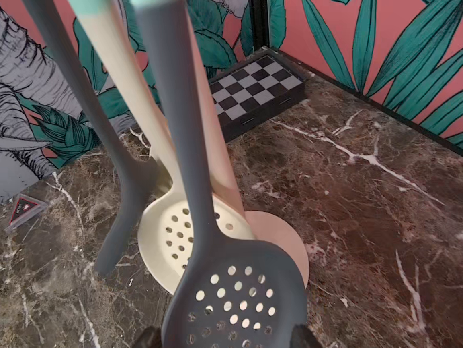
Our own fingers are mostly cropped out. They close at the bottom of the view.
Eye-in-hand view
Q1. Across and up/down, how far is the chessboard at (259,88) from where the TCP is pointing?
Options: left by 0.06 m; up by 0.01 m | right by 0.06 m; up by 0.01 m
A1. right by 0.06 m; up by 0.01 m

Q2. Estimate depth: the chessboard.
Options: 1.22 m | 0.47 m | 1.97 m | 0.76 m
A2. 0.47 m

